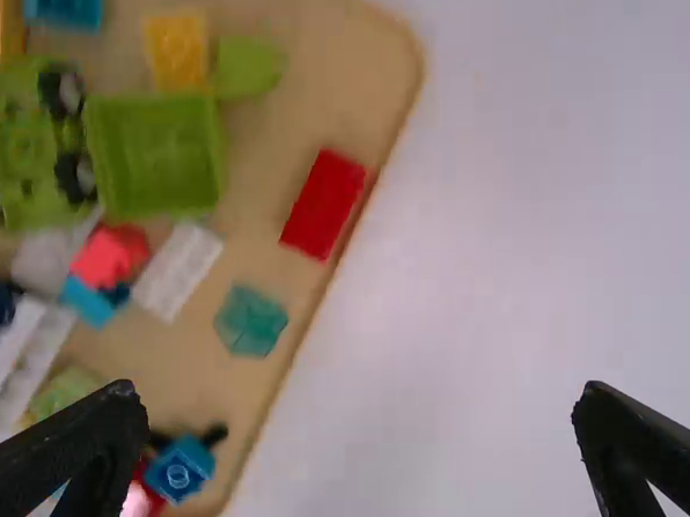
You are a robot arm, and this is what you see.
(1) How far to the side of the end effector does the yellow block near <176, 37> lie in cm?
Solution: left by 9.8cm
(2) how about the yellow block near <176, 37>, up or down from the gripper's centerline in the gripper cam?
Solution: up
